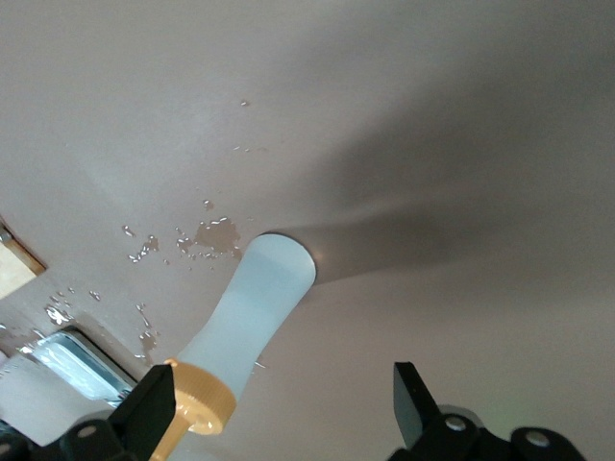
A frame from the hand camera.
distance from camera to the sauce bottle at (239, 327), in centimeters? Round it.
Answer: That's 26 cm.
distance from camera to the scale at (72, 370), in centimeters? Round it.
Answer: That's 65 cm.
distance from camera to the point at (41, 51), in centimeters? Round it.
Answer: That's 31 cm.
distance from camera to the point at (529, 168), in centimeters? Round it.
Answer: That's 23 cm.
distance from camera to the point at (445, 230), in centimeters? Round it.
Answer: That's 28 cm.
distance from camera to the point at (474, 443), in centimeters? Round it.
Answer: That's 10 cm.
